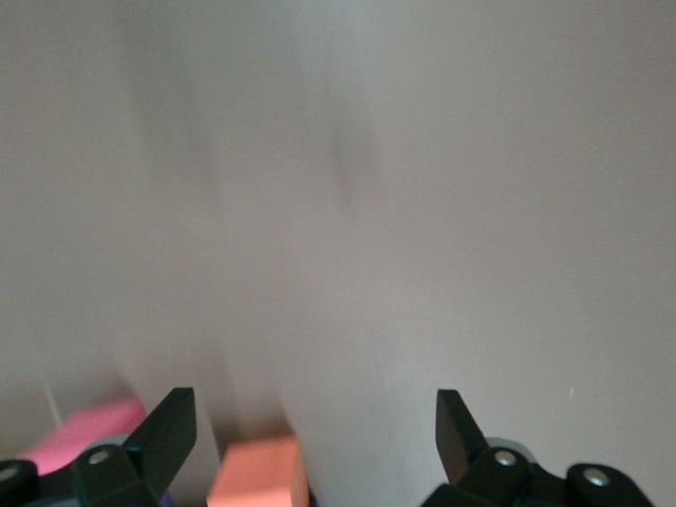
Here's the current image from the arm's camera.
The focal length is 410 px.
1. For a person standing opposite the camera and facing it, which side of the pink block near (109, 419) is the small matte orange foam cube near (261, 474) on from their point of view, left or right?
Left.
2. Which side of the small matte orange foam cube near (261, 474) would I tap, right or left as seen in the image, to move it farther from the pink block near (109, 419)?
Left.
